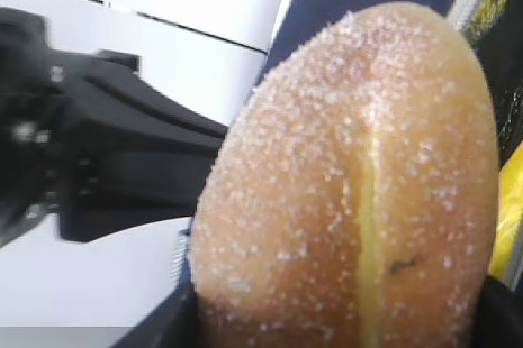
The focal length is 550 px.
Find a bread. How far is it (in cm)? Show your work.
Location: (352, 254)
Endpoints: (191, 245), (491, 245)
Span in the image = 491 - 191 = 300 px
Actual span ≈ 5.9 cm
Depth = focal length * actual span / span in the image = 550 * 5.9 / 300 = 10.8 cm
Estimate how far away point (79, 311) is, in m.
0.80
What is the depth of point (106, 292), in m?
0.81
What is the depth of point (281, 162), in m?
0.10
